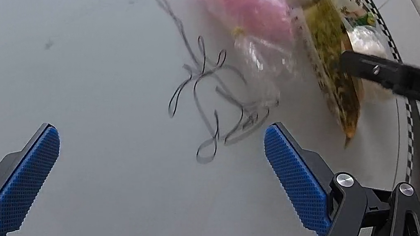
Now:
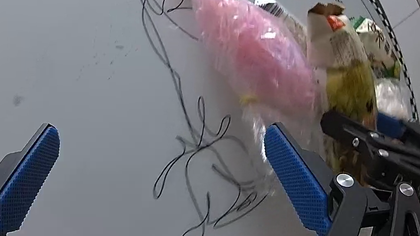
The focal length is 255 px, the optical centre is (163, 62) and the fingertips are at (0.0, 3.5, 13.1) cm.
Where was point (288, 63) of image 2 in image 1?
out of view
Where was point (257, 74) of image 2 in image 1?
[242, 9]
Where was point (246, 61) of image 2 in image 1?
[231, 0]
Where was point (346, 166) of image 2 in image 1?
[340, 82]
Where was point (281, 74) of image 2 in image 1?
[260, 5]
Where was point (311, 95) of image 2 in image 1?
[287, 21]
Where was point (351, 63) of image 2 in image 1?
out of view
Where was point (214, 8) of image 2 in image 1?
out of view
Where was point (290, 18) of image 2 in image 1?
out of view
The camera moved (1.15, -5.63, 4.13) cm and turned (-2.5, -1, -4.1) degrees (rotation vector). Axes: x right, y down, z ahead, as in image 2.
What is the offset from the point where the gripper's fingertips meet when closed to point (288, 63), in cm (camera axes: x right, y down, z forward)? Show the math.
In image 1: out of view, so can't triangulate
Depth ≈ 15.1 cm
Right of the camera ≈ 8.2 cm
Down from the camera ≈ 0.0 cm
Offset = (right, down, depth) − fingertips = (8.2, 0.0, 15.1) − (0.0, 3.5, 13.1) = (8.2, -3.5, 2.0) cm
Between the fingers? no
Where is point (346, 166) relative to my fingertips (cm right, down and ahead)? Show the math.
In image 1: (340, 82)
Lens distortion: too large to triangulate
Depth ≈ 14.4 cm
Right of the camera ≈ 13.9 cm
Down from the camera ≈ 7.9 cm
Offset = (right, down, depth) − fingertips = (13.9, 7.9, 14.4) − (0.0, 3.5, 13.1) = (13.9, 4.4, 1.3) cm
Between the fingers? no
